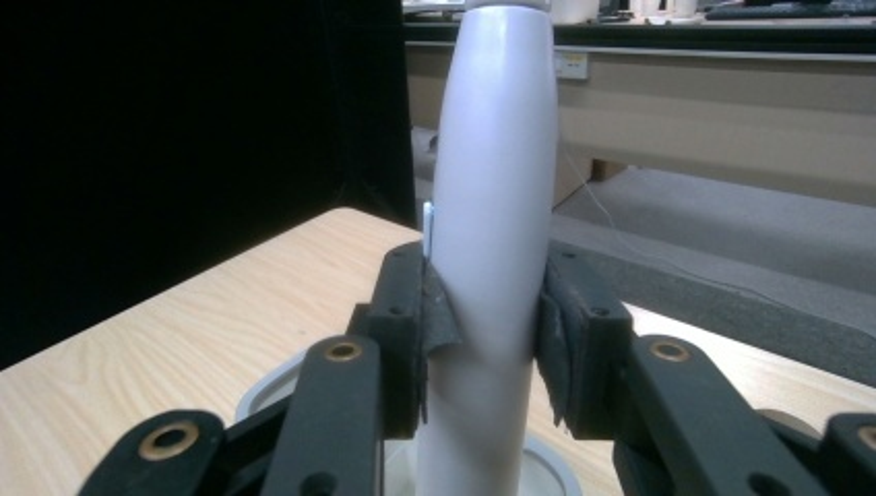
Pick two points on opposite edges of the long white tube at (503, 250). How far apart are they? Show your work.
Actual span ≈ 2.4 cm
Edge pixels: (431, 244), (547, 254)
Span in the image = sqrt((547 - 431)^2 + (254 - 244)^2) = 116 px
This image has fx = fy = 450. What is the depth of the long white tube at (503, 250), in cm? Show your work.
Depth = focal length * actual span / span in the image = 450 * 2.4 / 116 = 9.3 cm
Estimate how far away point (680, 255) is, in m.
1.542
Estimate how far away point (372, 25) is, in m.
1.051
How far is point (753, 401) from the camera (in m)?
0.323
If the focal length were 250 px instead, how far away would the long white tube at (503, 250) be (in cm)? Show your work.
Depth = focal length * actual span / span in the image = 250 * 2.4 / 116 = 5.2 cm
